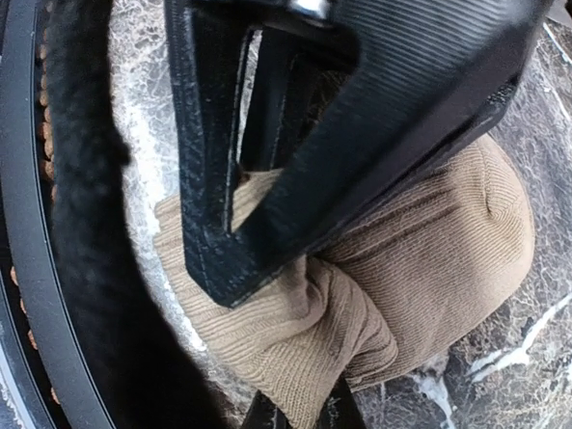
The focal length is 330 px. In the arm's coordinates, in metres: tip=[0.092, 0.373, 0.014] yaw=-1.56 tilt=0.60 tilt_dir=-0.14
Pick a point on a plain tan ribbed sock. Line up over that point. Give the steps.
Plain tan ribbed sock: pixel (365, 308)
Spot straight below the gripper: (300, 390)
Error right in the image ≈ 0.016 m
Error up in the image ≈ 0.027 m
Image right, in the arm's axes = (cos(yaw), sin(yaw)) = (cos(-1.56), sin(-1.56)) = (0.011, -1.000)
Image up, in the arm's axes = (-sin(yaw), cos(yaw)) = (1.000, 0.011)
Move = error right * image right + error up * image up = 0.016 * (0.011, -1.000) + 0.027 * (1.000, 0.011) = (0.027, -0.016) m
Goal = tip + move = (0.092, 0.373) + (0.027, -0.016) = (0.119, 0.357) m
Distance to move = sqrt(0.027^2 + (-0.016)^2) = 0.031 m
Lined up already (within 0.02 m)? 0.031 >= 0.02, so no
